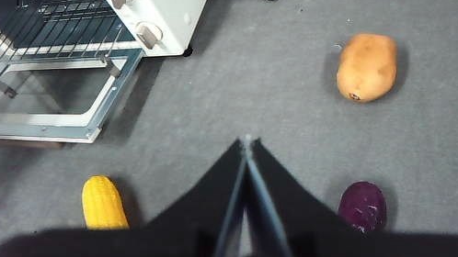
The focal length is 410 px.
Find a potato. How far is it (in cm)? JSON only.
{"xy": [366, 74], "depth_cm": 45.3}
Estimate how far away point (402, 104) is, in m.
0.475
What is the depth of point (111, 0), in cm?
52.0
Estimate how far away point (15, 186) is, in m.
0.579
